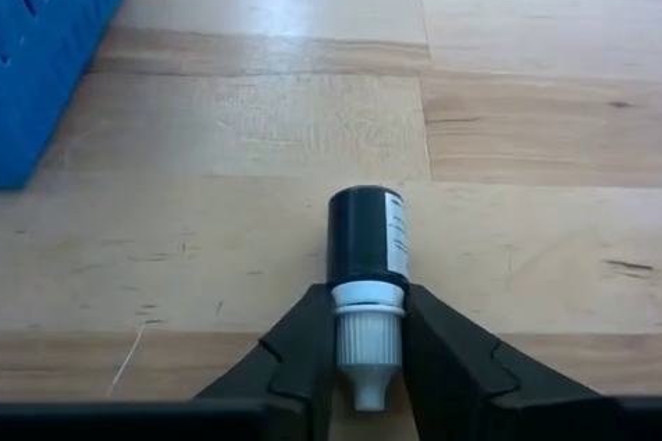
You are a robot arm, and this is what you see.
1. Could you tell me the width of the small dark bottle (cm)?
1.4 cm.
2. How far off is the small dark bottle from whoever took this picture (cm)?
9.8 cm.
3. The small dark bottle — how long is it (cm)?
4.8 cm.
